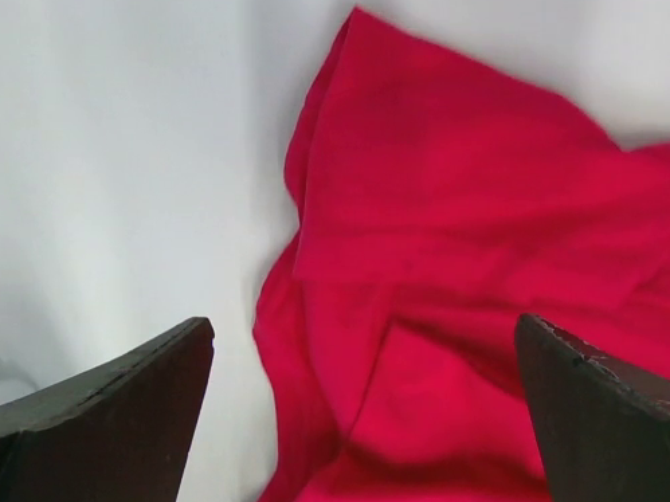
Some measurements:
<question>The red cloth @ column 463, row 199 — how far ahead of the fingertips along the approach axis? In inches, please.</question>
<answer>Approx. 3.7 inches.</answer>
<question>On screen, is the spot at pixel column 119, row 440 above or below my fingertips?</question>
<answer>Below.</answer>
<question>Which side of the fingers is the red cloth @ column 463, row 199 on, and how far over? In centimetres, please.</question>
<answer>4.6 centimetres right.</answer>
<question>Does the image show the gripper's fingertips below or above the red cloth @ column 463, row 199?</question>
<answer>Below.</answer>
